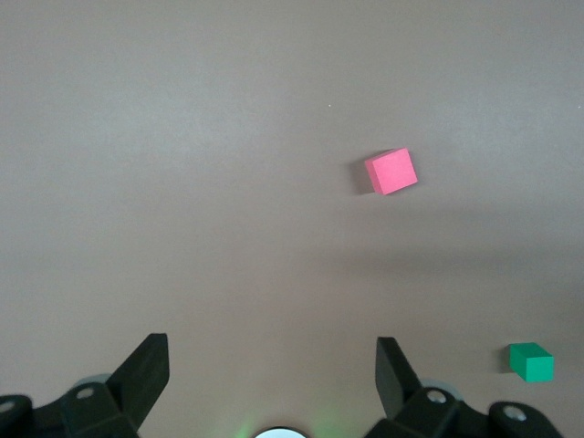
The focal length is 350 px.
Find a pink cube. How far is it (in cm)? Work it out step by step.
Position in the image: (390, 169)
Edges: (370, 178), (411, 164)
Apparent size = √((411 - 370)² + (178 - 164)²) = 43 px
Real size ≈ 7.0 cm
Depth = focal length × real size / apparent size = 350 × 7.0 / 43 = 57.0 cm
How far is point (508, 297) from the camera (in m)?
0.671
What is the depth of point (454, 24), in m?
0.585
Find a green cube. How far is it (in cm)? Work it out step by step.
Position in the image: (530, 360)
Edges: (531, 343), (531, 381)
Apparent size = 381 - 343 = 38 px
Real size ≈ 7.0 cm
Depth = focal length × real size / apparent size = 350 × 7.0 / 38 = 64.5 cm
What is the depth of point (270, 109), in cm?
60.8
